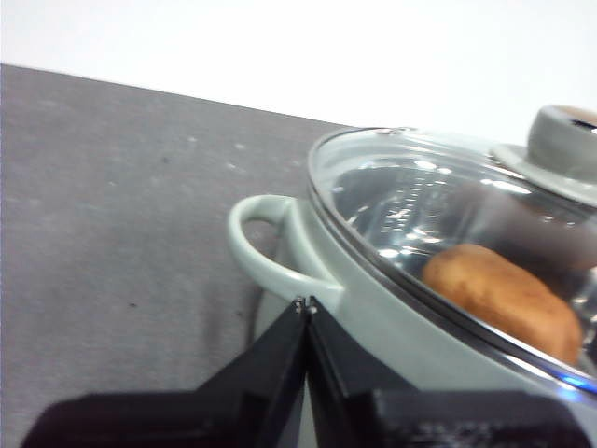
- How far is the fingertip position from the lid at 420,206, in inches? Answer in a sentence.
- The distance from the fingertips to the lid at 420,206 is 7.9 inches.
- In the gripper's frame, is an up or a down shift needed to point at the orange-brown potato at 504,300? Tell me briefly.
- It's down.
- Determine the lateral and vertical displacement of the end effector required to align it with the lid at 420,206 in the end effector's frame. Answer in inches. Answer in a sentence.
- Move the gripper 3.3 inches to the right and 1.0 inches down.
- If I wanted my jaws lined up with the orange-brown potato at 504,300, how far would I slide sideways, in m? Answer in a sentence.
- The left/right gap between the gripper fingers and the orange-brown potato at 504,300 measures 0.111 meters to the right.
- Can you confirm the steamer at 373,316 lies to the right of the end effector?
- Yes
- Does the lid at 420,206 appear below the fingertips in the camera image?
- No.
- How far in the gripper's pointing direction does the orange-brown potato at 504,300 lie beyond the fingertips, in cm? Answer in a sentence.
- Depth-wise, along the approach, the orange-brown potato at 504,300 lies in front of the fingers by 9.4 centimeters.
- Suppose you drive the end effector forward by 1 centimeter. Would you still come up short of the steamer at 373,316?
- Yes
